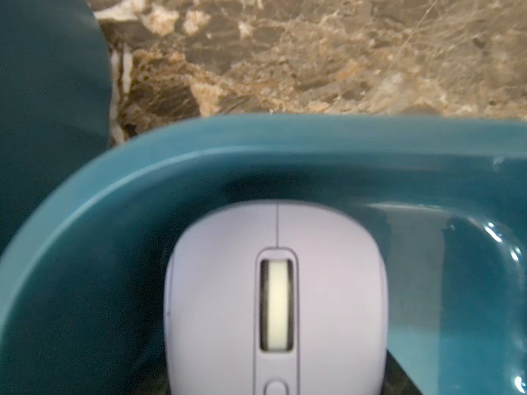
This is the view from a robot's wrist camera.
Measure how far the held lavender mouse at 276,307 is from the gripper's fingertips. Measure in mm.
42 mm
